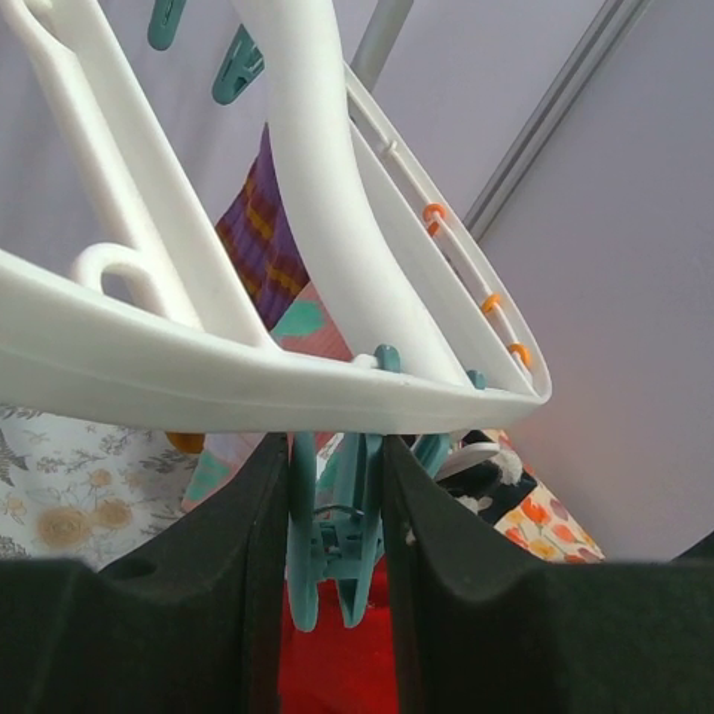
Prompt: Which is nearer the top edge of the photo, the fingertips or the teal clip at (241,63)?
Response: the teal clip at (241,63)

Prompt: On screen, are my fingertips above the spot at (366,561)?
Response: yes

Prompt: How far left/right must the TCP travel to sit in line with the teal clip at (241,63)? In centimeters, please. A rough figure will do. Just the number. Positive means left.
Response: 7

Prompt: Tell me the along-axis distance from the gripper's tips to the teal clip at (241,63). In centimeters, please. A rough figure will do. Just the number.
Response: 32

